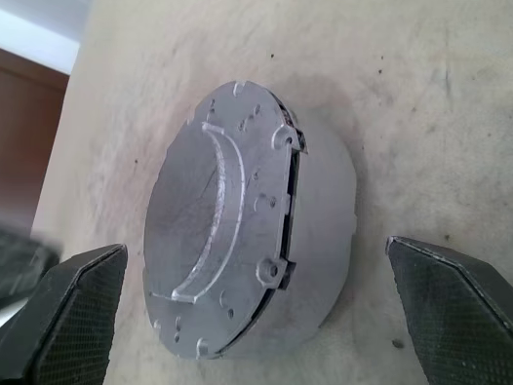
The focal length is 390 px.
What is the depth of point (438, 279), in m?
0.076
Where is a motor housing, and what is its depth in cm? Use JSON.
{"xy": [325, 238], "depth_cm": 9.7}
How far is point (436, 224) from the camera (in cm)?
9.6
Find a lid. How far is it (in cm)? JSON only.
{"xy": [209, 213], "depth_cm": 11.2}
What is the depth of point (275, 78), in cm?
15.9
